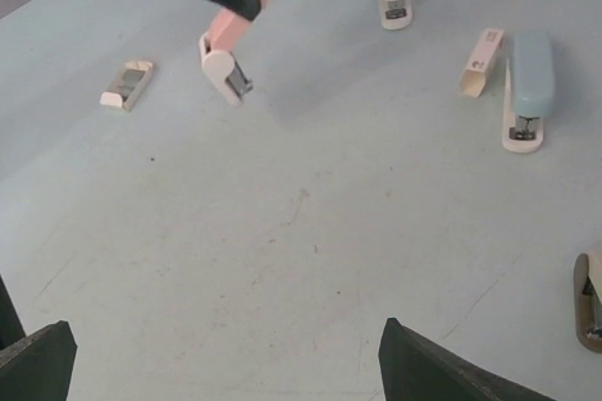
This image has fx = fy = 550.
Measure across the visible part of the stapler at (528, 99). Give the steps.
Actual span ≈ 10.4 cm
Edges: (525, 153), (533, 30)
Apparent span = √((533 - 525)² + (153 - 30)²) = 123 px
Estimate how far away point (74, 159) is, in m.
0.565
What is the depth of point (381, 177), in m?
0.466
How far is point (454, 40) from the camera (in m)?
0.518
